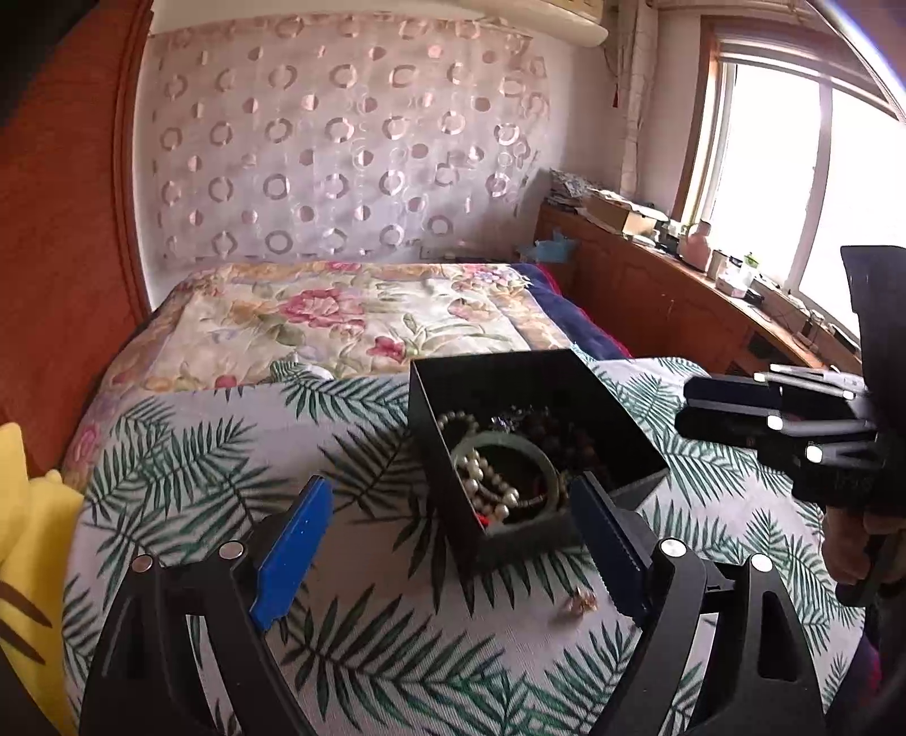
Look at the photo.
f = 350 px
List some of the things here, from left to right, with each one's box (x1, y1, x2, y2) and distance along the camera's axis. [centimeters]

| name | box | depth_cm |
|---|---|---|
| floral blanket | [63, 262, 571, 490] | 78.7 |
| floral blanket | [63, 358, 864, 736] | 13.7 |
| black box | [408, 349, 669, 576] | 24.8 |
| pearl bracelet | [437, 410, 480, 436] | 24.9 |
| wooden cabinet | [536, 206, 822, 373] | 131.7 |
| cardboard box | [583, 190, 667, 237] | 143.4 |
| pink vase | [678, 221, 712, 272] | 124.2 |

